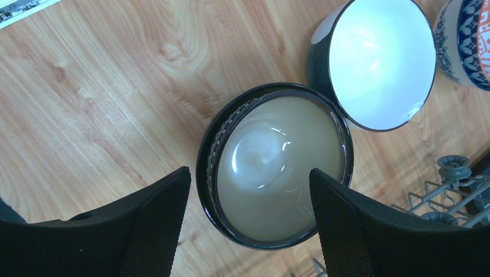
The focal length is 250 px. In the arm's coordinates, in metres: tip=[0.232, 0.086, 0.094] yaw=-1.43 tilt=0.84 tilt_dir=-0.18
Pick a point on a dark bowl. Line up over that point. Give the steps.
Dark bowl: pixel (229, 118)
Spot straight below the gripper: (218, 153)
Error right in the picture ≈ -0.010 m (measured parallel to the ground, though from here the point appears right of the landing spot)
Error up in the picture ≈ 0.032 m
Picture right, in the arm's axes = (cos(yaw), sin(yaw)) = (cos(-1.43), sin(-1.43)) = (0.140, -0.990)
Picture up, in the arm's axes = (-sin(yaw), cos(yaw)) = (0.990, 0.140)
Move = error right × picture right + error up × picture up = -0.010 × (0.140, -0.990) + 0.032 × (0.990, 0.140) = (0.030, 0.014) m
New position = tip + move = (0.232, 0.086) + (0.030, 0.014) = (0.262, 0.100) m
Distance to move = √(0.030² + 0.014²) = 0.033 m
Already lined up (within 0.02 m)? 0.033 ≥ 0.02, so no
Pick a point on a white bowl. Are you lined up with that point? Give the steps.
White bowl: pixel (371, 68)
Spot straight below the gripper: (218, 153)
Error right in the picture ≈ 0.151 m
Error up in the picture ≈ 0.084 m
Picture right, in the arm's axes = (cos(yaw), sin(yaw)) = (cos(-1.43), sin(-1.43)) = (0.140, -0.990)
Picture up, in the arm's axes = (-sin(yaw), cos(yaw)) = (0.990, 0.140)
Move = error right × picture right + error up × picture up = 0.151 × (0.140, -0.990) + 0.084 × (0.990, 0.140) = (0.104, -0.138) m
New position = tip + move = (0.232, 0.086) + (0.104, -0.138) = (0.336, -0.052) m
Distance to move = √(0.104² + (-0.138)²) = 0.173 m
Lined up (within 0.02 m)? 0.173 ≥ 0.02, so no
